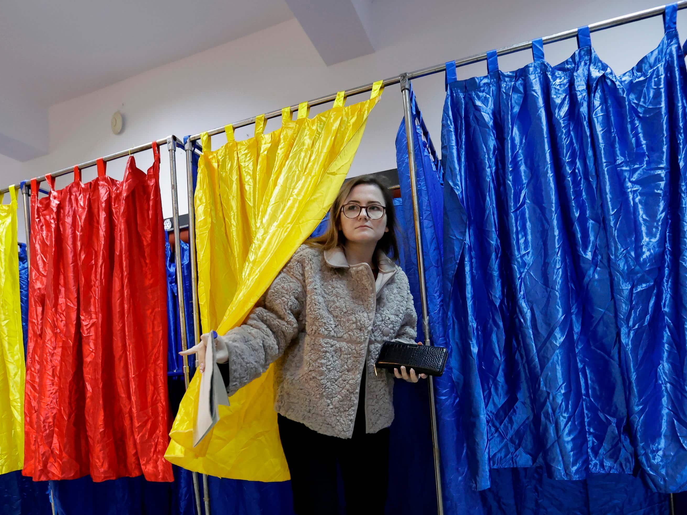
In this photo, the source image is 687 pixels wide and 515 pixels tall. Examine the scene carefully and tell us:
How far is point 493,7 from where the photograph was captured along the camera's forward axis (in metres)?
2.64

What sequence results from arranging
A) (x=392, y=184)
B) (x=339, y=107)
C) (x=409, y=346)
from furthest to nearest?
(x=392, y=184)
(x=339, y=107)
(x=409, y=346)

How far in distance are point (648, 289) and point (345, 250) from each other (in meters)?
0.90

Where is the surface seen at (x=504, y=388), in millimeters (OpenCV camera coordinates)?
(509, 414, 1485)

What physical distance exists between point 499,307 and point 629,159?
591 mm

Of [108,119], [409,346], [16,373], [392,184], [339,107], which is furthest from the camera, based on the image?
[108,119]

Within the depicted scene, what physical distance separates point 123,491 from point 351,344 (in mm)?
1504

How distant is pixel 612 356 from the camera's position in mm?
1397

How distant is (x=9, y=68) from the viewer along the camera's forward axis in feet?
10.7

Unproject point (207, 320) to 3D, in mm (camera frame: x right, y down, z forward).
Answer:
(-501, 235, 1682)

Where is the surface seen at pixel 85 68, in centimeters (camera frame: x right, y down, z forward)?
(-192, -141, 334)

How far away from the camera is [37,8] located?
2.73 m

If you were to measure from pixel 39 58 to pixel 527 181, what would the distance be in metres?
3.42

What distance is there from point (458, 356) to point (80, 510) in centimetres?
188

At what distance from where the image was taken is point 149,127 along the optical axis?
3386 millimetres

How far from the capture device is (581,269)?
4.73 ft

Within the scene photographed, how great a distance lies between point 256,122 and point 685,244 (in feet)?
4.85

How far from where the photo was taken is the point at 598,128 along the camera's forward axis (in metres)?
1.46

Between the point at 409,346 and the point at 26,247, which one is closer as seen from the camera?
the point at 409,346

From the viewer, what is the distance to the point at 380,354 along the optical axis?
139cm

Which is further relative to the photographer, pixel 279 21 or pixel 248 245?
pixel 279 21

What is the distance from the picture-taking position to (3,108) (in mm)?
3436

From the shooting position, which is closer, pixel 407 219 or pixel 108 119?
pixel 407 219
